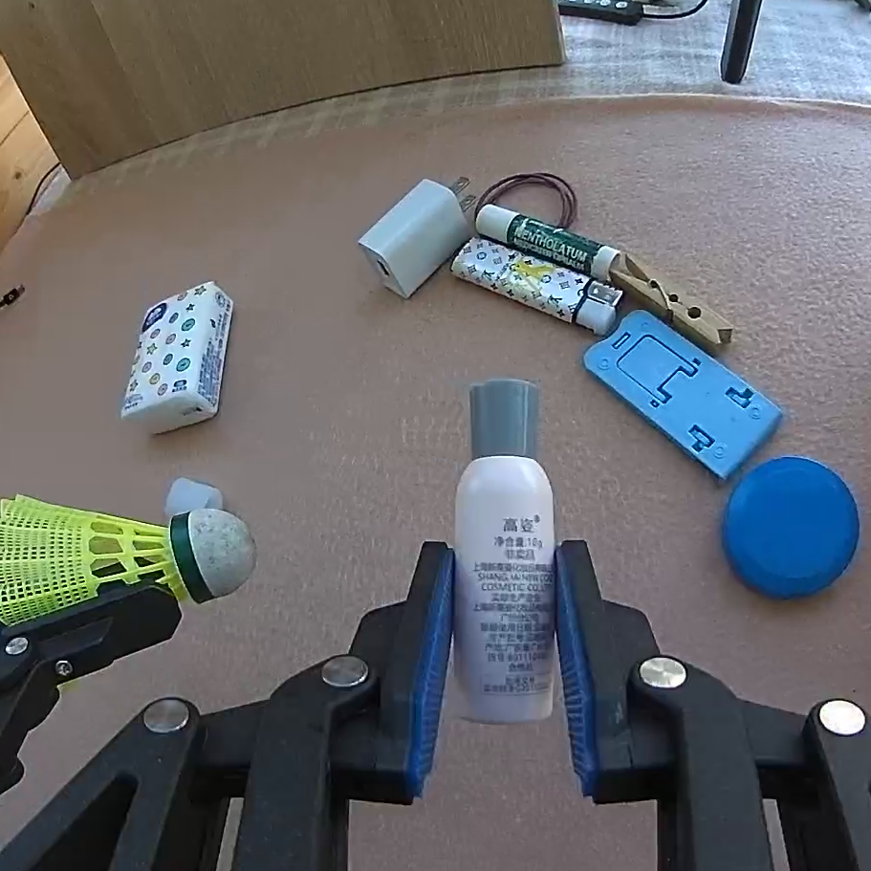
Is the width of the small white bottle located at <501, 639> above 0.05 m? Nope
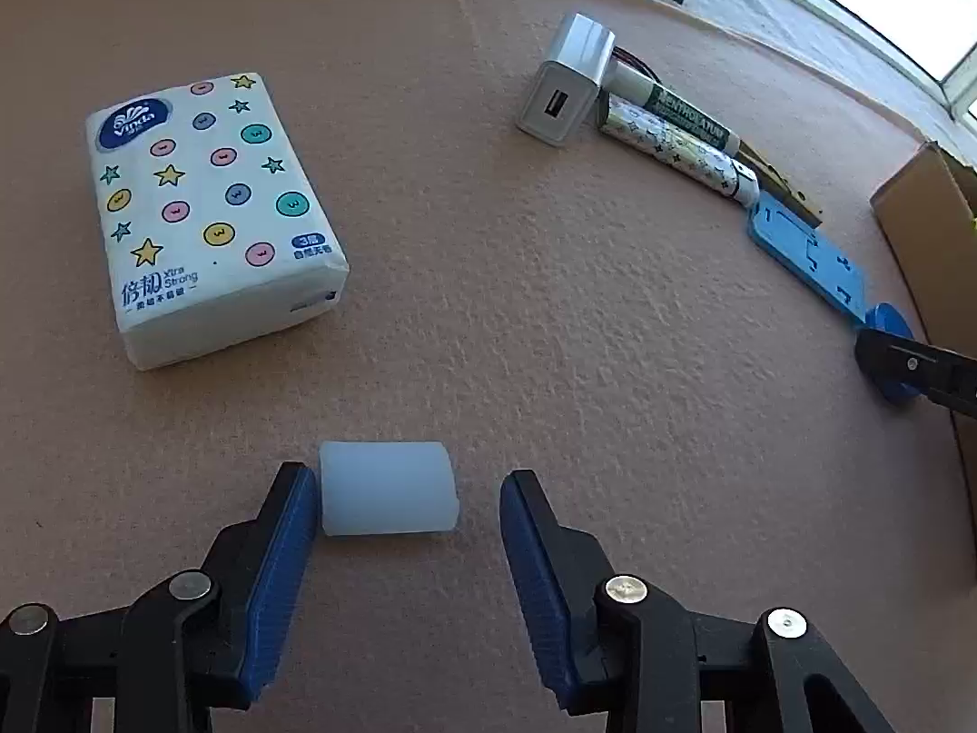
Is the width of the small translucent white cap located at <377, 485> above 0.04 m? Nope
